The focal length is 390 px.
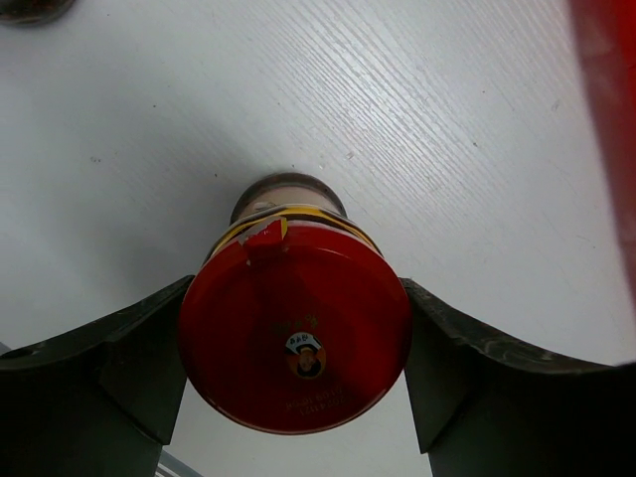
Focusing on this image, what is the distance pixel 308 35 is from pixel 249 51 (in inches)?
1.28

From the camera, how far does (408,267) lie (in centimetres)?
25.0

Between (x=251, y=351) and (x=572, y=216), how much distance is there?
0.777ft

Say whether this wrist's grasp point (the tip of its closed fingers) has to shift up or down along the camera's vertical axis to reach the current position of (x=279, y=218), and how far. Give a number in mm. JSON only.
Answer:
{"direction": "up", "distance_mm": 23}

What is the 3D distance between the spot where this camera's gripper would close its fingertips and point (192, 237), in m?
0.109

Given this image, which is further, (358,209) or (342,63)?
(358,209)

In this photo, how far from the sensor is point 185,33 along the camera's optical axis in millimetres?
203

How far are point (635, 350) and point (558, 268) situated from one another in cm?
9.7

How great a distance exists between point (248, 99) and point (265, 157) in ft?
0.106

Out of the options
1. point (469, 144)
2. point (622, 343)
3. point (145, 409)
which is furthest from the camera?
point (622, 343)

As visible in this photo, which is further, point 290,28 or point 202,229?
point 202,229

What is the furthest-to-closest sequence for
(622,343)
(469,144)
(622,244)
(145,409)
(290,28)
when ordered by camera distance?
(622,343), (622,244), (469,144), (290,28), (145,409)

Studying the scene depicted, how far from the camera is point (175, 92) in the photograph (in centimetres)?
21.1

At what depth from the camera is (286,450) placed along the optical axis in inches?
11.23

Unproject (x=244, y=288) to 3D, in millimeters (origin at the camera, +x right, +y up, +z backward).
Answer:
(-17, -12, -101)

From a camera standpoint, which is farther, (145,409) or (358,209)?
(358,209)

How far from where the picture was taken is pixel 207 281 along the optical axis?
4.01 inches

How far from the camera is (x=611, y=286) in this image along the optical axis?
0.265 m

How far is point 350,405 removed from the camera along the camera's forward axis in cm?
11.4

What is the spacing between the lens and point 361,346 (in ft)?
0.357

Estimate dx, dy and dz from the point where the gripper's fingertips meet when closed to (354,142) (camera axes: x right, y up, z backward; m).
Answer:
(0.031, 0.074, -0.076)

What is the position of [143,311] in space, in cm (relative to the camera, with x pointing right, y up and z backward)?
(-4.5, -1.9, -10.5)

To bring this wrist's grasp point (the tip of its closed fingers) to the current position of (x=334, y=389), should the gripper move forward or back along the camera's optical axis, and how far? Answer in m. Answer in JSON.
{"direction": "back", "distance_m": 0.038}

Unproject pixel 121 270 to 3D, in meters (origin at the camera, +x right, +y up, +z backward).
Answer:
(-0.115, -0.017, -0.237)

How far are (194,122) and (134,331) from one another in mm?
151

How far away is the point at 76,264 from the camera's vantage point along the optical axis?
0.234 metres

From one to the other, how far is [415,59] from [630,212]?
0.569 feet
